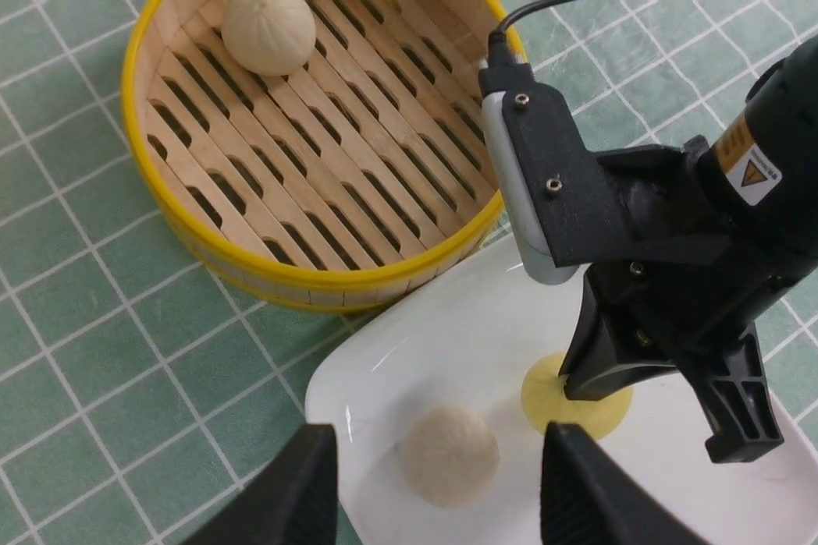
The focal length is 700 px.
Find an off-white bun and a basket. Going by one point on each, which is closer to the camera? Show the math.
Off-white bun: pixel (450, 457), depth: about 35.7 cm
Basket: pixel (318, 174), depth: about 41.0 cm
Comparison: 35.7 < 41.0
Closer to the camera: off-white bun
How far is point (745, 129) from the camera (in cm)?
22.6
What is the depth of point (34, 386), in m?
0.387
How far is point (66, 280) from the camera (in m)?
0.404
